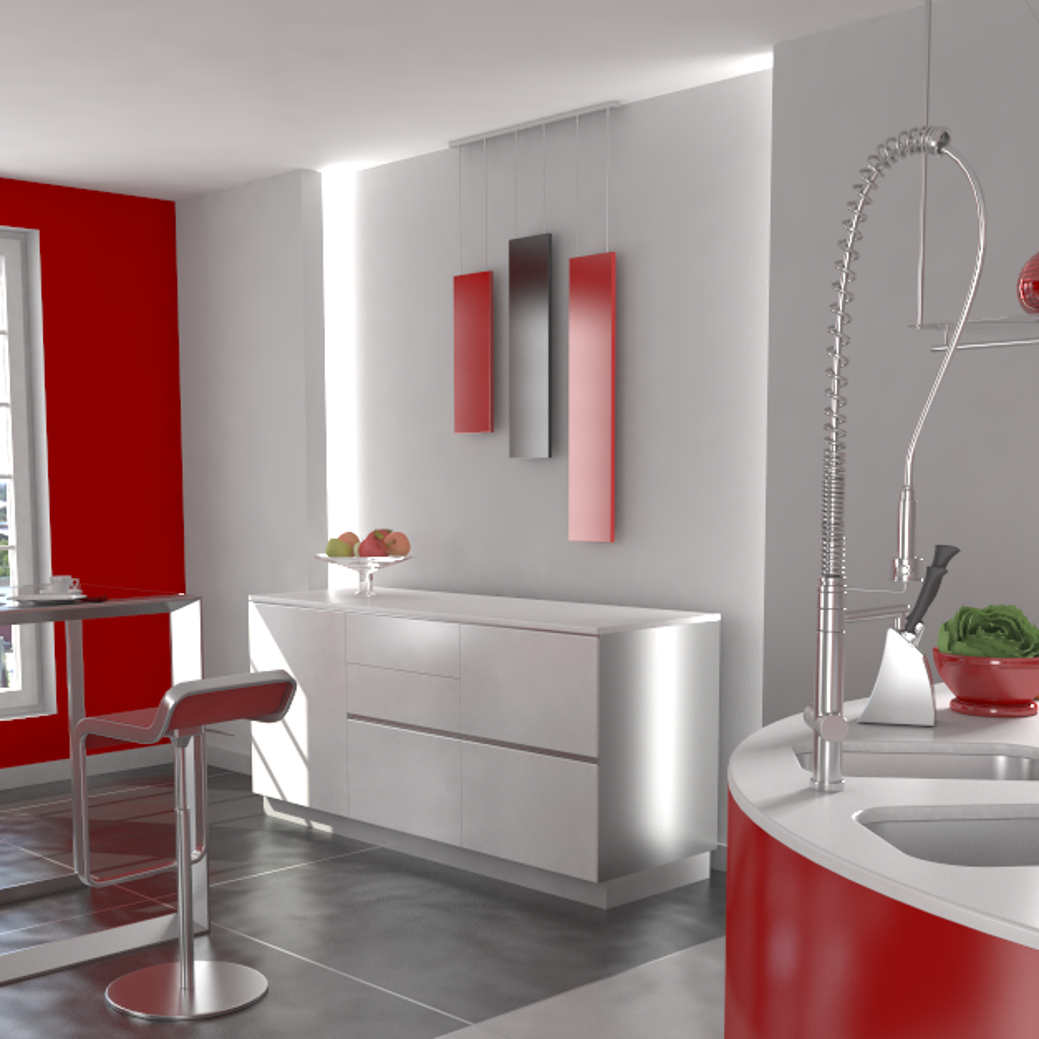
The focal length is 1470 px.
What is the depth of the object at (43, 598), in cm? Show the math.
Opposite edges: (8, 599), (86, 598)
Actual size ≈ 21.3 cm
Apparent size = √((86 - 8)² + (599 - 598)²) = 78 px
Distance = focal length · actual size / apparent size = 1470 · 21.3 / 78 = 401.4 cm
